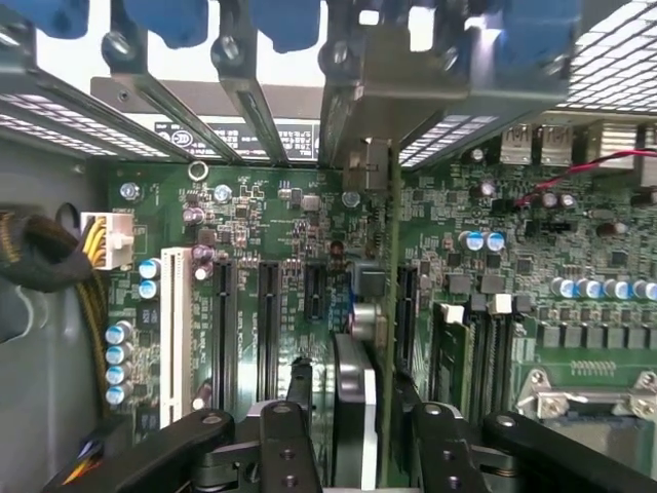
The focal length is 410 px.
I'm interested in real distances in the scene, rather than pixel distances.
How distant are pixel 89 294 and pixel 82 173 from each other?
0.052 metres

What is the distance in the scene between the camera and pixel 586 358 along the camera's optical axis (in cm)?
19.3

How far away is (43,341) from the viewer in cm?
15.3

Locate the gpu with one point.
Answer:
(361, 411)

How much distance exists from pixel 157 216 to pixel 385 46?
0.461ft

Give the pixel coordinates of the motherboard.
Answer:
(276,266)

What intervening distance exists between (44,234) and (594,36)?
172 millimetres

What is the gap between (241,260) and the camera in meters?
0.185

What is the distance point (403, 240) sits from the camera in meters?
0.188

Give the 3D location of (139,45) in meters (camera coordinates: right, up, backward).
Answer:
(-0.034, 0.038, -0.073)

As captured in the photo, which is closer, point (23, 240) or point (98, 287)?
point (23, 240)

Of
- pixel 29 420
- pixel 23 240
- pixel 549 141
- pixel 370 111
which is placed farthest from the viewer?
pixel 549 141

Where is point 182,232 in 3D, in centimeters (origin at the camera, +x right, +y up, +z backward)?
(-6.6, 0.8, -18.3)

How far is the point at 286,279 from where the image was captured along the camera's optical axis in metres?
0.187

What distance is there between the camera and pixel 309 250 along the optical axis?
0.186 meters

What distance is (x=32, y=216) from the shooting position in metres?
0.130

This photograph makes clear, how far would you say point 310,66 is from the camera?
0.254 ft

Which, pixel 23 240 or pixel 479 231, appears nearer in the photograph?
pixel 23 240

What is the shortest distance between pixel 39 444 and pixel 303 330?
11.1cm
